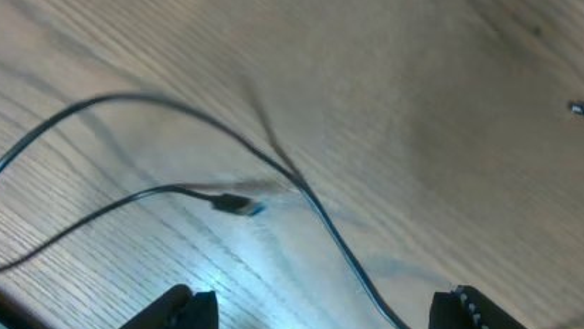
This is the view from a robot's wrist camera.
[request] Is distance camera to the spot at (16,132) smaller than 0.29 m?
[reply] no
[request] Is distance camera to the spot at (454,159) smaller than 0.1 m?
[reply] no
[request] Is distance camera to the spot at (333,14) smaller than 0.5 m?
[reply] yes
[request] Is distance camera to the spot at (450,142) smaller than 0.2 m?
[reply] no
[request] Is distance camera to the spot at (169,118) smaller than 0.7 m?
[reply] yes
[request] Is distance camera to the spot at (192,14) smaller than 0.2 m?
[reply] no
